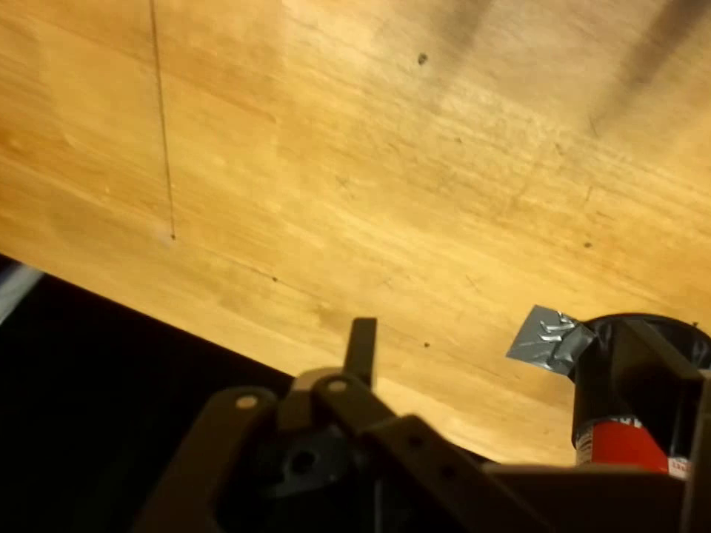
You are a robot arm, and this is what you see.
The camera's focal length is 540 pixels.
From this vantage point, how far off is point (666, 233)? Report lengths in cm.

Roughly 29.1 centimeters

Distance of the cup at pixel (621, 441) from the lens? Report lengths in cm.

Roughly 30.5 centimeters

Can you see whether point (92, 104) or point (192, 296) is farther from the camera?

Point (192, 296)

